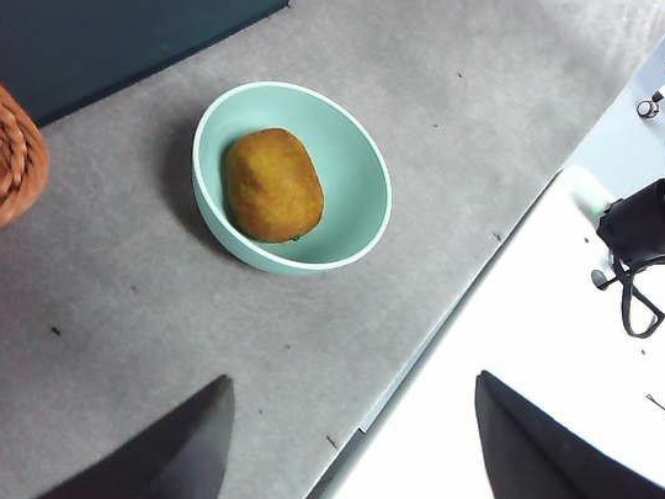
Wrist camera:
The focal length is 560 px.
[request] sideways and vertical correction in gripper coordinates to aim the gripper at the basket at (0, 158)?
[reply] Move 6.2 inches left and 1.0 inches up.
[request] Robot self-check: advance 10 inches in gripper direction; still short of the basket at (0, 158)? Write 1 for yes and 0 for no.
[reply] 0
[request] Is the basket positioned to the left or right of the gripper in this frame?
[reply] Confirmed: left.
